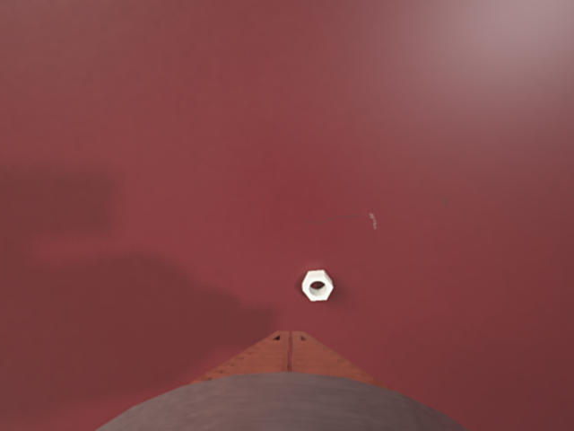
Query: how far should the hand go to the side and up or down to be in front of the nut
Measure in inches. Reply in plain English.
Result: Pointing the fingers straight at the nut calls for a shift of 0.4 inches right and 0.1 inches up.
Query: Am I, at my fingertips, closer than 2 inches to the spot at pixel (65, 228)? Reply YES or NO.
Result: NO
Query: 0.6 inches forward along the gripper axis — would that still leave it short of the nut? Reply YES or NO.
Result: YES
